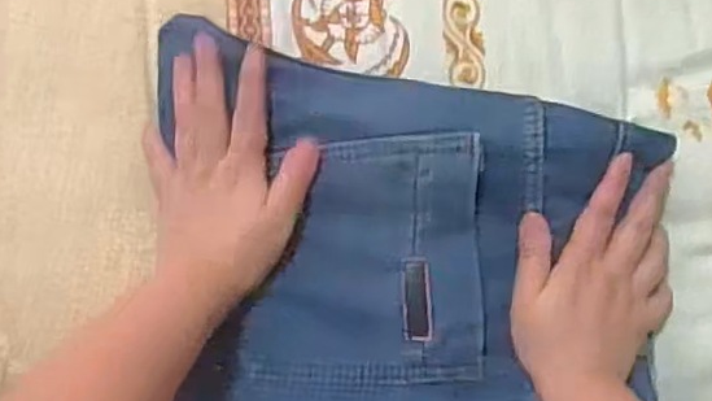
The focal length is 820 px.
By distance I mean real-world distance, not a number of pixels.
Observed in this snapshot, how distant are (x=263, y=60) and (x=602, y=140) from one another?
8.33 inches

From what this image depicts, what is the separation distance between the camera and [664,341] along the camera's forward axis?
537 mm

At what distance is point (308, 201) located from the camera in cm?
50.0

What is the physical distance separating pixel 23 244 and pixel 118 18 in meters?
0.16

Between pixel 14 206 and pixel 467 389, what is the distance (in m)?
0.30

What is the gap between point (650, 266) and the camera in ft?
1.68

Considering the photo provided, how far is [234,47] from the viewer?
0.50 m

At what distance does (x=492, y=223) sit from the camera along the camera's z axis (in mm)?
496

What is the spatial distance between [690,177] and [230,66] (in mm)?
308

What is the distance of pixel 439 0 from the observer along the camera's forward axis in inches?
21.69

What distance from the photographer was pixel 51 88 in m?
0.54

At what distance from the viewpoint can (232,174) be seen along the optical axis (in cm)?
50.0

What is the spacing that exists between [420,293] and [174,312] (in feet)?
0.49

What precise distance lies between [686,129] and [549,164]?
0.379ft

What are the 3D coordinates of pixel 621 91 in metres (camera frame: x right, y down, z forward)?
(0.179, -0.073, 0.548)

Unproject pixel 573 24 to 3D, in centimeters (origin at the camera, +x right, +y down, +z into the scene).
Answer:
(14.7, -11.8, 55.2)

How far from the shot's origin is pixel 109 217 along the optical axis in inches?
20.83

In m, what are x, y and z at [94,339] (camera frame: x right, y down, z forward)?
(-0.117, 0.063, 0.372)
